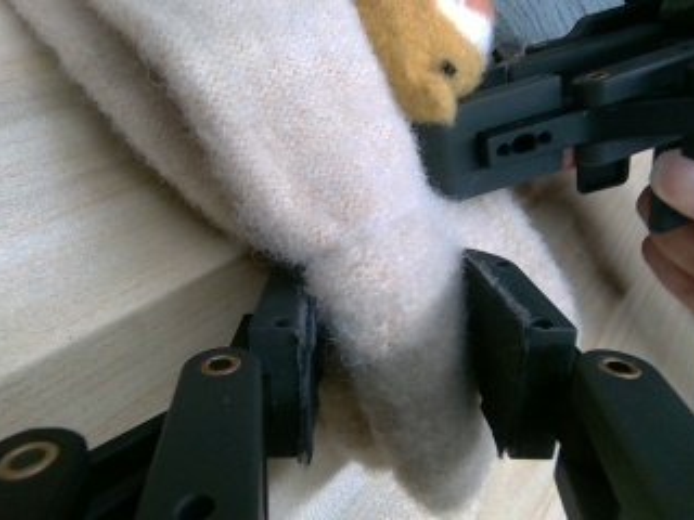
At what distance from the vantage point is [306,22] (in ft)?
0.251

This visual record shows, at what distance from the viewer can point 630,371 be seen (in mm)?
66

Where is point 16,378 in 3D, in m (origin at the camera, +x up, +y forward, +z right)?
(-0.019, 0.075, -0.054)

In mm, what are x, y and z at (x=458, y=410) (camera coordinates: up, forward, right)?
(-28, 87, 21)

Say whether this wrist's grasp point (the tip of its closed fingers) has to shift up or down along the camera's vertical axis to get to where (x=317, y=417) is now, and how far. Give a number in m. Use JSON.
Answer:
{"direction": "down", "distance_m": 0.023}

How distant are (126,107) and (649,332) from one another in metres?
0.223

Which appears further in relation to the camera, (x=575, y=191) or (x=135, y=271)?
(x=575, y=191)

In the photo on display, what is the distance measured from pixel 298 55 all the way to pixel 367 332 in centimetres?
4.7

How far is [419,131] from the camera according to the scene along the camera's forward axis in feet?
0.311

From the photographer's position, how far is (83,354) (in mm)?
82

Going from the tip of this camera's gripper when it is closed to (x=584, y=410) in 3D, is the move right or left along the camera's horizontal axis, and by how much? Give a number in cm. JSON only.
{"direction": "right", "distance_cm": 2.1}

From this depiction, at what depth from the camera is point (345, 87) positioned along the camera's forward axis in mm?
80

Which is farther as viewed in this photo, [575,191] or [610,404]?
[575,191]

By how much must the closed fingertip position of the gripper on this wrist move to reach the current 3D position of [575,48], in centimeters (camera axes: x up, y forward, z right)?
(7.0, 2.7, 5.8)

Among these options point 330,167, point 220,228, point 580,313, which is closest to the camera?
point 330,167

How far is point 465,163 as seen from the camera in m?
0.097

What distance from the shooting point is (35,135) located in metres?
0.089

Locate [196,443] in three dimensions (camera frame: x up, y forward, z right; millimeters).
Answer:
(-20, 52, -17)

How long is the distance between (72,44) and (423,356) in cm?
9.3

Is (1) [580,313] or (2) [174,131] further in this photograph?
(1) [580,313]

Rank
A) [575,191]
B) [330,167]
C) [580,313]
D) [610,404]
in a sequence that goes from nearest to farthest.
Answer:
[610,404] < [330,167] < [580,313] < [575,191]

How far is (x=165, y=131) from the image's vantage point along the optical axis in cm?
8.5

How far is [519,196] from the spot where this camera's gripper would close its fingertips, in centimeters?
9.4

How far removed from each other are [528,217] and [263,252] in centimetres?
11.7

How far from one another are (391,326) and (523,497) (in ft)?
0.282

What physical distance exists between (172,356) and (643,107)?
112 millimetres

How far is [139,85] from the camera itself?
0.082 metres
